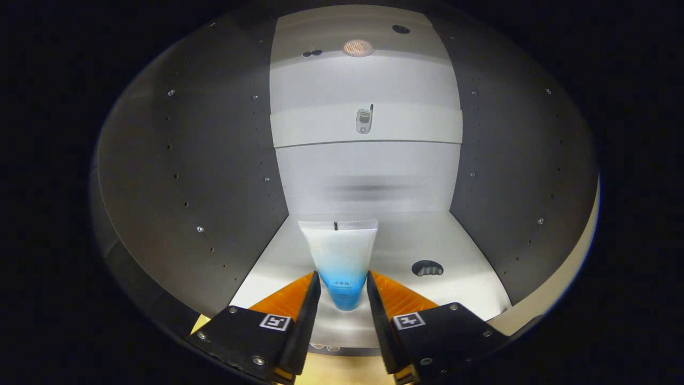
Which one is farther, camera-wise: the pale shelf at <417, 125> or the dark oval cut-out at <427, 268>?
the pale shelf
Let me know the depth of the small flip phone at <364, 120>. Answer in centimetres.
26.0 centimetres
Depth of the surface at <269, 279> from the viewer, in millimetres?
196 millimetres
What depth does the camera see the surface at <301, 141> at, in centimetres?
28.4 centimetres
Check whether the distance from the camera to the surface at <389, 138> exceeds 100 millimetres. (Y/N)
Y
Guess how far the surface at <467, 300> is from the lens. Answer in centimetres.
13.5 centimetres
